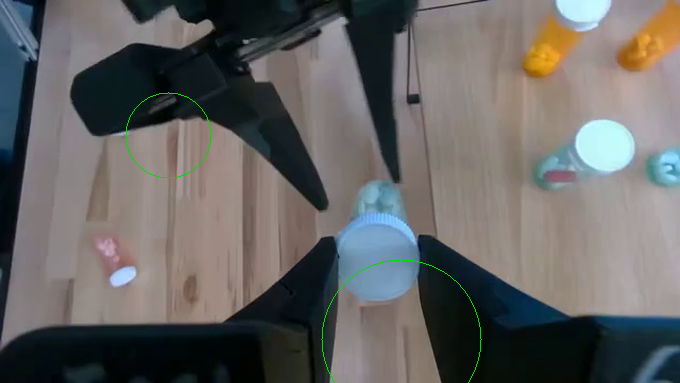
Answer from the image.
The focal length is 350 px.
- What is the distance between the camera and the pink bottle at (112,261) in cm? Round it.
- 41 centimetres.
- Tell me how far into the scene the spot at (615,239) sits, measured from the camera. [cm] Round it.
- 21 centimetres.
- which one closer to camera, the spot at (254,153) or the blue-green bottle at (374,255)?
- The blue-green bottle at (374,255).
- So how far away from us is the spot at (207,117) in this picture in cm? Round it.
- 15 centimetres.
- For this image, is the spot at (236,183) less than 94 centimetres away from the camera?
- Yes.
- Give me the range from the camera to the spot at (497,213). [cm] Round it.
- 22 centimetres.
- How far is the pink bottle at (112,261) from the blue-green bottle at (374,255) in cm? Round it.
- 43 centimetres.
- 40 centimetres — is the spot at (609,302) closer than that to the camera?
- Yes.
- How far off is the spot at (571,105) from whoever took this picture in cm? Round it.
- 22 centimetres.
